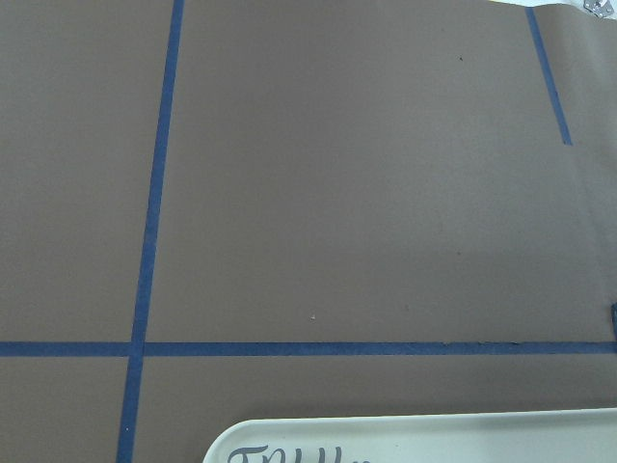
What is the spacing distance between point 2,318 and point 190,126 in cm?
20.4

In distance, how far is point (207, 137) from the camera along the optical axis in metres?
0.390

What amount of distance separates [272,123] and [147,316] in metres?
0.198

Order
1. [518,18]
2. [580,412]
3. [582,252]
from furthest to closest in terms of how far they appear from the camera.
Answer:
[518,18] → [582,252] → [580,412]

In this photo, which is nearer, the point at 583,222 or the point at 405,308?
the point at 405,308

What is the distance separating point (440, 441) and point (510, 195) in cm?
23.2

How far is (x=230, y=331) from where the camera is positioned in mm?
332

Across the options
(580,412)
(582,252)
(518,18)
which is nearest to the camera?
(580,412)

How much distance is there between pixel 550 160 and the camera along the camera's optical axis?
450 millimetres

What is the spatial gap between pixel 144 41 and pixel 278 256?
240mm

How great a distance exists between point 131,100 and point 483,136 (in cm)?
33.3

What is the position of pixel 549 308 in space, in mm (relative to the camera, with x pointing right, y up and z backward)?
(209, -64, -388)

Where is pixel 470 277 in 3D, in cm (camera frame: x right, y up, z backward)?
(13.9, -3.7, -38.5)

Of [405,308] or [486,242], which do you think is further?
[486,242]

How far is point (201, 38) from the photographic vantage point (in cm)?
42.9

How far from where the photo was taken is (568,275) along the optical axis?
404 millimetres

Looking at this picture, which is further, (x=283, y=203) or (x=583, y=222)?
(x=583, y=222)

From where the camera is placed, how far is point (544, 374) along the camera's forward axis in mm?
364

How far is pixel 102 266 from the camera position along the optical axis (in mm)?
333

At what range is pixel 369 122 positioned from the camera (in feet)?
1.400

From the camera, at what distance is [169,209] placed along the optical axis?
1.176ft

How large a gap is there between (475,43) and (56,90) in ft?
1.388

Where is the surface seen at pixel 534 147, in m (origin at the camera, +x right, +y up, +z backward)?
(0.228, 0.088, -0.453)
